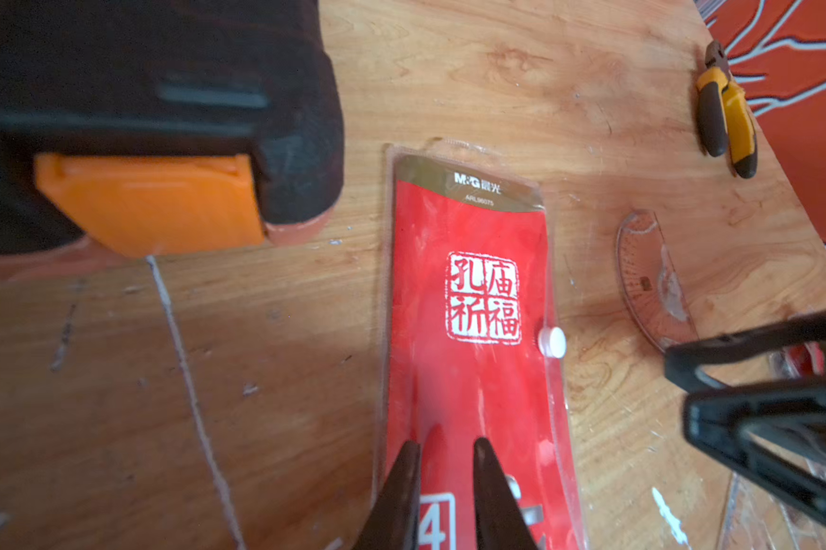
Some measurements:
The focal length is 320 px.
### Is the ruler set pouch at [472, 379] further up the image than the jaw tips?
Yes.

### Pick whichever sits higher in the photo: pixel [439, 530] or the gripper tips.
The gripper tips.

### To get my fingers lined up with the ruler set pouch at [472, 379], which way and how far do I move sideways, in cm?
Right by 1.1 cm.

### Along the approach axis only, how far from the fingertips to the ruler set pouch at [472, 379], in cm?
About 3.4 cm.

